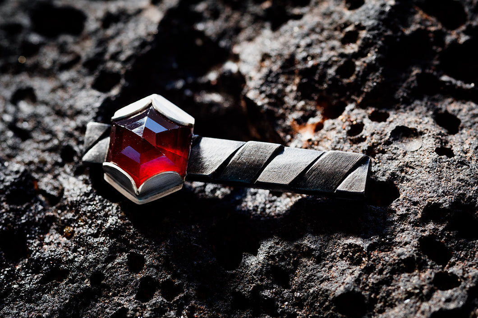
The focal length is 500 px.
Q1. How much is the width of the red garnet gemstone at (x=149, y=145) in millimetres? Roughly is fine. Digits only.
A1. 12

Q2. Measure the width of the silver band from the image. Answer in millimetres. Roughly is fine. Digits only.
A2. 7

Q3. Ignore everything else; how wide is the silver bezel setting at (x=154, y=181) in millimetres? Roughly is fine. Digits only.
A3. 14

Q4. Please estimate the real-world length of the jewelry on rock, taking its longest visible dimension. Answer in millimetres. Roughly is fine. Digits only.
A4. 44

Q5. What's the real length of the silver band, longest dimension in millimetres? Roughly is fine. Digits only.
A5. 45

